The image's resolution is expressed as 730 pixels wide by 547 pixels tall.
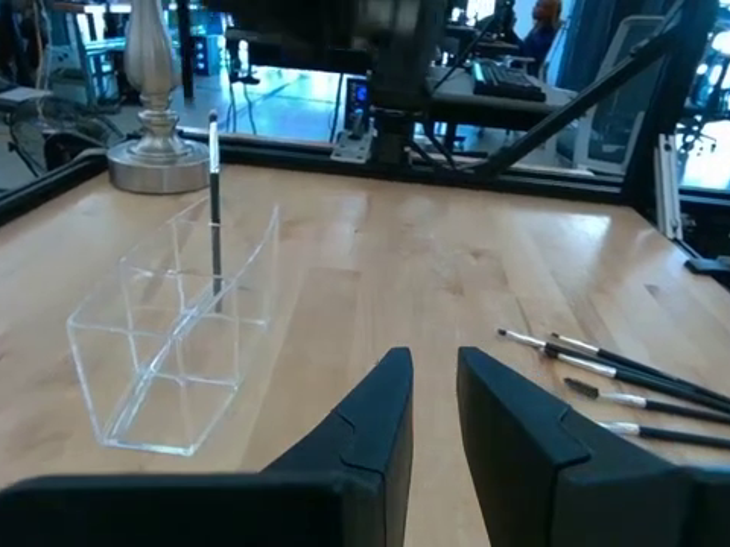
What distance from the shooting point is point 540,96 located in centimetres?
106.1

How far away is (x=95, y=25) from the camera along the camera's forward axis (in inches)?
149.07

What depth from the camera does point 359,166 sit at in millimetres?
702

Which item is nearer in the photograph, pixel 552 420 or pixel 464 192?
pixel 552 420

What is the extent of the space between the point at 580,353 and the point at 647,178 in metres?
0.430

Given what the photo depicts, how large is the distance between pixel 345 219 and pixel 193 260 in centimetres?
18.2

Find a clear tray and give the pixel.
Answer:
[181, 342]

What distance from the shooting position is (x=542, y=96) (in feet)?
3.480

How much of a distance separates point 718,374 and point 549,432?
0.384 meters

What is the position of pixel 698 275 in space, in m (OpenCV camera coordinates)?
(0.359, 0.002, 0.513)

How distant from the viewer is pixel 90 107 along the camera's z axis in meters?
3.244

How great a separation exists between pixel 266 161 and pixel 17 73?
4.114 m

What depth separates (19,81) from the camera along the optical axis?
3.777m

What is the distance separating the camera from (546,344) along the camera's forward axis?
372 millimetres

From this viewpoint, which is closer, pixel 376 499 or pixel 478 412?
pixel 376 499

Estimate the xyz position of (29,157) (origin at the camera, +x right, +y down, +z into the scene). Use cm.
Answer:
(-163.8, -56.9, 245.8)

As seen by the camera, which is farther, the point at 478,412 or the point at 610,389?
the point at 610,389

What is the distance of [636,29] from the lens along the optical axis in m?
1.826
